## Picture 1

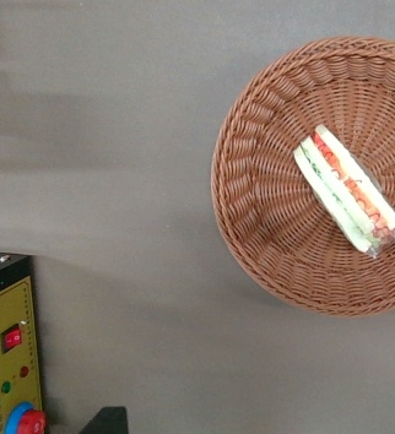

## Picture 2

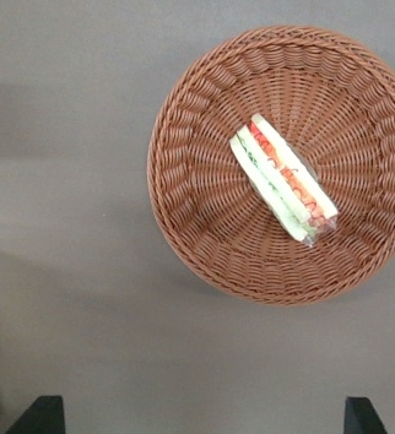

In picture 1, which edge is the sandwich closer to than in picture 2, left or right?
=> Right
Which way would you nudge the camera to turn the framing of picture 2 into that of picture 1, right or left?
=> Left
